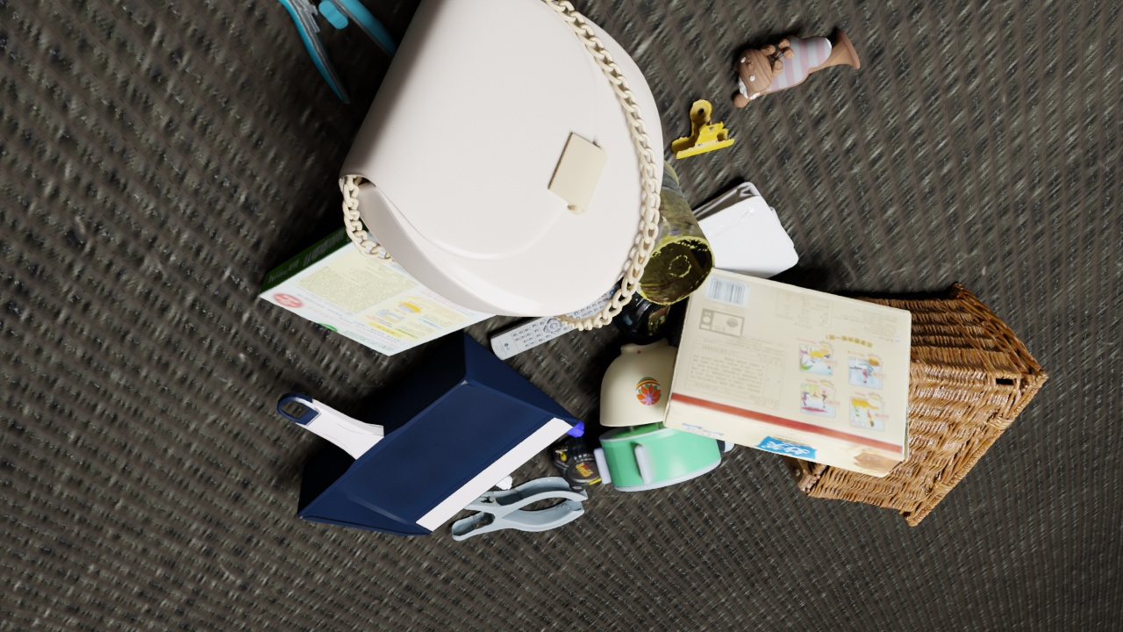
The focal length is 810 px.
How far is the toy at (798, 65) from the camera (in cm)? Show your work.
Edge pixels: (733, 96), (858, 54)
Real size: about 10.6 cm
Size in the image = sqrt((858 - 733)^2 + (96 - 54)^2) = 132 px
Distance from the camera = focal length * real size / size in the image = 810 * 10.6 / 132 = 65.0 cm
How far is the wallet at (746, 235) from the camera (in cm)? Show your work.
Edge pixels: (723, 193), (770, 277)
Real size: about 9.2 cm
Size in the image = sqrt((770 - 723)^2 + (277 - 193)^2) = 96 px
Distance from the camera = focal length * real size / size in the image = 810 * 9.2 / 96 = 77.6 cm
